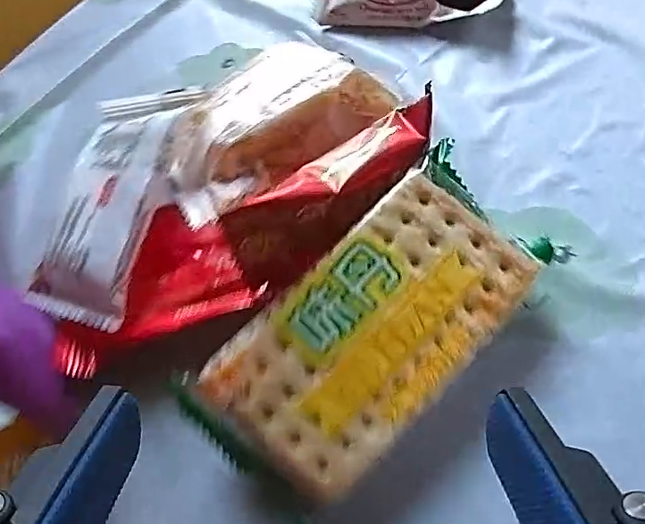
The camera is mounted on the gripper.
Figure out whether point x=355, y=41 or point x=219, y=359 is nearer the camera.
Of point x=219, y=359 and point x=355, y=41, the one in front from the camera's view is point x=219, y=359.
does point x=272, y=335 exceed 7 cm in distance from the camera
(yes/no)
yes
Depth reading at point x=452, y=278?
The depth at point x=452, y=278 is 14.5 cm.
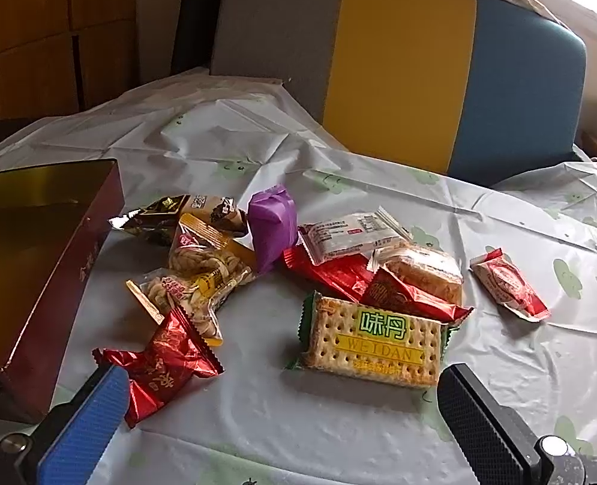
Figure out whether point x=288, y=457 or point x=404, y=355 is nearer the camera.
Of point x=404, y=355 and point x=288, y=457, the one in front from the camera's view is point x=288, y=457.
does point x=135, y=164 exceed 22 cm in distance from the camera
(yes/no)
yes
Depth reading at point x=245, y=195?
The depth at point x=245, y=195 is 38.4 cm.
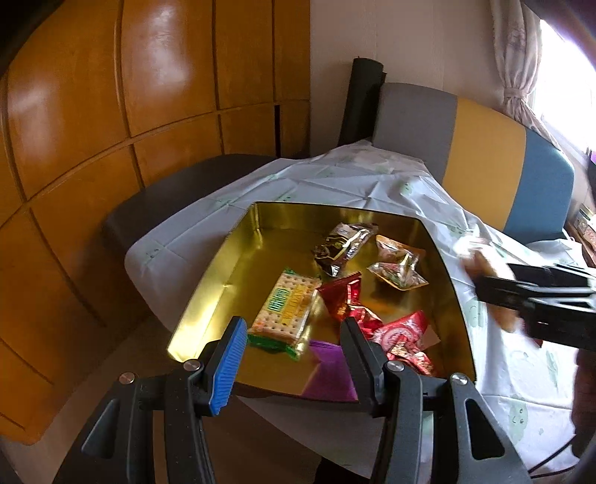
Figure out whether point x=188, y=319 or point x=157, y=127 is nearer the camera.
Of point x=157, y=127 and point x=188, y=319, the one in front from the camera's view is point x=188, y=319.
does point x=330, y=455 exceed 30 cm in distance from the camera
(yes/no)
no
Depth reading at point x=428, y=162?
The depth at point x=428, y=162 is 81.9 cm.
